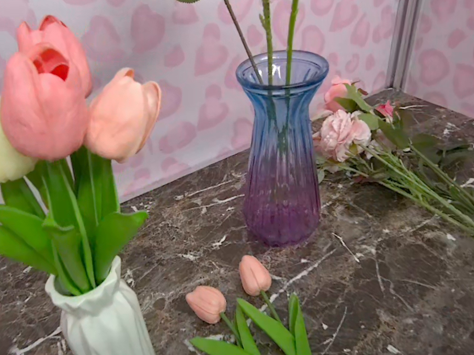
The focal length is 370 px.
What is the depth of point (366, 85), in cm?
84.8
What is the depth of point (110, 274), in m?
0.255
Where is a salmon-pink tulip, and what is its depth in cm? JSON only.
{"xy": [207, 303], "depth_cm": 41.7}
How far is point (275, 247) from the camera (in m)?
0.507
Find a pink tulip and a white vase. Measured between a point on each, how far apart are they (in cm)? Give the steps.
Pink tulip: pixel (123, 111), depth: about 17.6 cm
White vase: pixel (101, 323), depth: about 25.8 cm
Offset across the image: about 12.8 cm
Depth offset = 25.8 - 17.6 = 8.2 cm
Straight-line distance = sqrt(offset across the image^2 + depth offset^2) = sqrt(12.8^2 + 8.2^2) = 15.2 cm
